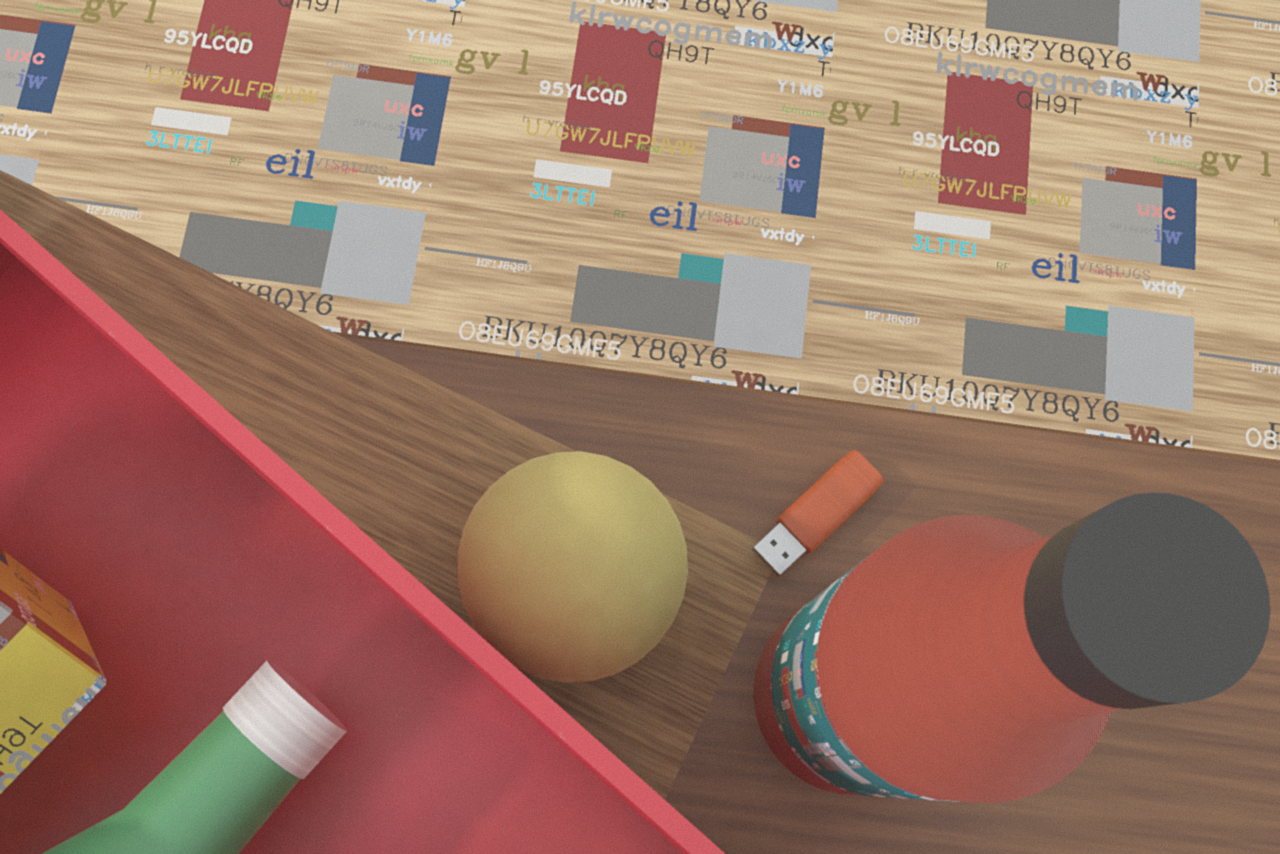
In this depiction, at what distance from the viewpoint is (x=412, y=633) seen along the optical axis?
40.6cm

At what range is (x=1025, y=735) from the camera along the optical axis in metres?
0.239

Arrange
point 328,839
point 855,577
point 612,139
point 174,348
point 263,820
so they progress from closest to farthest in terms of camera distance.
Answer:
point 855,577
point 263,820
point 328,839
point 174,348
point 612,139

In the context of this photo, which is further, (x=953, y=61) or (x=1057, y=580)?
(x=953, y=61)

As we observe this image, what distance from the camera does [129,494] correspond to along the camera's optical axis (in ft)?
1.357

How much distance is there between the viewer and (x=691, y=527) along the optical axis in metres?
0.421

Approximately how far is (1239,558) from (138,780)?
32.2cm

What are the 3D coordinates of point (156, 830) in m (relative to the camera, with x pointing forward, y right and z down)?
(0.345, -0.127, 0.106)

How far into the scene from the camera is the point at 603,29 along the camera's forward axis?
1.162 m

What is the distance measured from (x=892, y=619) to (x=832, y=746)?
6.3cm

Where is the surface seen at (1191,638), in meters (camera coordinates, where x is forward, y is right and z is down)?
(0.186, 0.078, 0.030)

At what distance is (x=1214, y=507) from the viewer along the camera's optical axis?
1.413ft

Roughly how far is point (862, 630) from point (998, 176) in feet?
3.114

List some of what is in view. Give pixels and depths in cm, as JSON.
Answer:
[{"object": "plug", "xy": [819, 512], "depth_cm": 41.5}]

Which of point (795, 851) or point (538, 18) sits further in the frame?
point (538, 18)

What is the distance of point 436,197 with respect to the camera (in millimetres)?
1114

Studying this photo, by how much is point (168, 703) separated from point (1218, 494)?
1.114ft

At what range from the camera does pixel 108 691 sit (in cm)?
39.8
